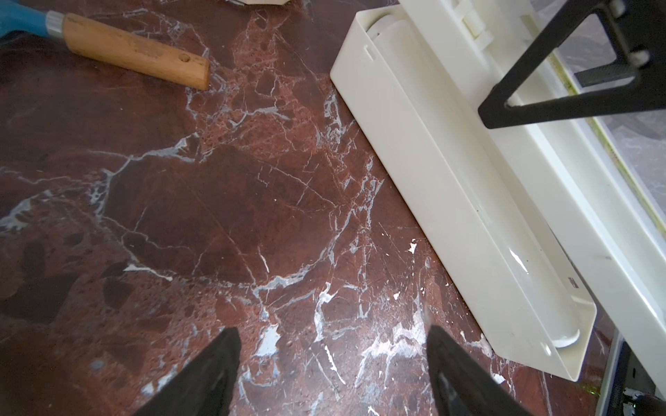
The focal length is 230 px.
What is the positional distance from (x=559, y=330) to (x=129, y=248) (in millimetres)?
360

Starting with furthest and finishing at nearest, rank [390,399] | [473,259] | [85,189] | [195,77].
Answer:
[473,259] > [390,399] > [195,77] > [85,189]

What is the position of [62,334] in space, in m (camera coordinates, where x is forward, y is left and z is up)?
(0.130, 0.149, -0.066)

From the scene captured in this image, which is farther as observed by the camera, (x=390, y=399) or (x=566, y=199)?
(x=390, y=399)

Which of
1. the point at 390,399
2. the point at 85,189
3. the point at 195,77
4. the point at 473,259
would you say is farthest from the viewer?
the point at 473,259

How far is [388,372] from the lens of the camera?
200mm

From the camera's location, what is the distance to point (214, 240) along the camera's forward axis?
17.0cm

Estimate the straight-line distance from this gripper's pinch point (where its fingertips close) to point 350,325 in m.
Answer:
0.11

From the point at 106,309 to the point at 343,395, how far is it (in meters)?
0.17

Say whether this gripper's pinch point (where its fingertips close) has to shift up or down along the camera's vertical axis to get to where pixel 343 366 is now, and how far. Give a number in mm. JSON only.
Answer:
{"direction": "down", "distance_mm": 69}

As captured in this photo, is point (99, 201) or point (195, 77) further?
point (195, 77)

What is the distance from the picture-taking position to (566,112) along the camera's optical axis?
4.76 inches

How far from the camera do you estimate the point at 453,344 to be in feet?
0.26

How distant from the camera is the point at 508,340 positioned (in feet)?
0.75

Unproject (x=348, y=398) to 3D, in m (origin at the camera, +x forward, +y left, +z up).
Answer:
(0.182, -0.013, -0.140)

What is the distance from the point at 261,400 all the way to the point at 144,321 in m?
0.09

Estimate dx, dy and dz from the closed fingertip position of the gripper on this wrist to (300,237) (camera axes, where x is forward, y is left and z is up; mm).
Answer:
(101, 26, 26)

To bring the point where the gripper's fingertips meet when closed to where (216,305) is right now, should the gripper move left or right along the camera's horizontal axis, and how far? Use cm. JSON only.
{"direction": "left", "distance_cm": 8.0}

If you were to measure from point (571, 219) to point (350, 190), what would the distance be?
6.30 inches

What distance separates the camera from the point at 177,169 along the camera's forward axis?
0.563ft

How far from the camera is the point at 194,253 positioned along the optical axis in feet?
0.54

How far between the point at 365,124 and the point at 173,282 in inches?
8.06

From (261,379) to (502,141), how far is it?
0.22m

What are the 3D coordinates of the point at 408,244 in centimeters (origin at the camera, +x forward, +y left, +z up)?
(24.0, -7.9, -3.7)

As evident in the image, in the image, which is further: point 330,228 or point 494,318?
point 494,318

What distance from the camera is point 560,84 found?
0.489 ft

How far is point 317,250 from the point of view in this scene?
200mm
